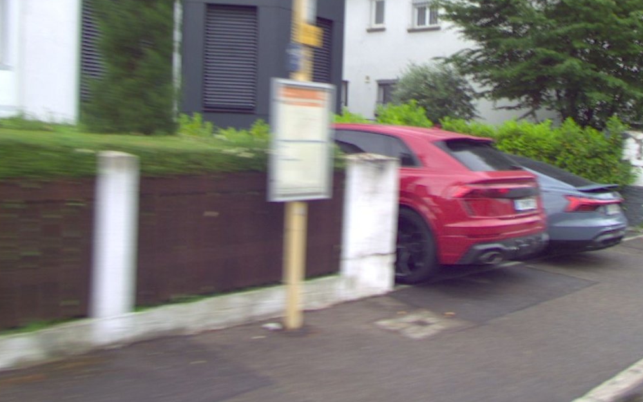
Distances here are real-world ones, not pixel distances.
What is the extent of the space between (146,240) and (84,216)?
66 cm

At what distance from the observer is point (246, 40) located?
523 inches

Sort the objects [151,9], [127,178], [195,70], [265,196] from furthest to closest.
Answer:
[195,70]
[151,9]
[265,196]
[127,178]

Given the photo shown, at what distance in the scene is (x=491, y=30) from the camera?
1587 cm

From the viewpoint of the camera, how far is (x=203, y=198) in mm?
4726

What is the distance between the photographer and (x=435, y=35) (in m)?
22.4

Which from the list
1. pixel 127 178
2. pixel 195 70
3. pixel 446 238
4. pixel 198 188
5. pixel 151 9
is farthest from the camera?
pixel 195 70

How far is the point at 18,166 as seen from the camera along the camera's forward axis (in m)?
3.79

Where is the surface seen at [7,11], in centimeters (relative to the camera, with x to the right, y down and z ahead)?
(-538, -313, 1079)

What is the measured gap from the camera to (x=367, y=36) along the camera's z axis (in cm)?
2443

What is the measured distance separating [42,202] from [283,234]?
6.25 feet

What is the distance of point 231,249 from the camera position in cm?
500

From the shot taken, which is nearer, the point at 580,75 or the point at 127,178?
the point at 127,178

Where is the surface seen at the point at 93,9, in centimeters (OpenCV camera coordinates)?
(-208, -168, 576)

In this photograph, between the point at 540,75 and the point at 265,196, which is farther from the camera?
the point at 540,75

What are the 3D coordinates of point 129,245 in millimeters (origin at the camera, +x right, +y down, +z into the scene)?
(-1303, 285, 4363)

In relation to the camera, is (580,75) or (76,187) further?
(580,75)

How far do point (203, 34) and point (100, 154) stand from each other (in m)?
9.51

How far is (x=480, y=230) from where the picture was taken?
627 cm

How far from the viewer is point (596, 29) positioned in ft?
48.3

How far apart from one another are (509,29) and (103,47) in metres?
13.5

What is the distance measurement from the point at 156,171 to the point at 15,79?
26.3ft

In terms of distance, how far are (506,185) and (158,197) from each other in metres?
3.54
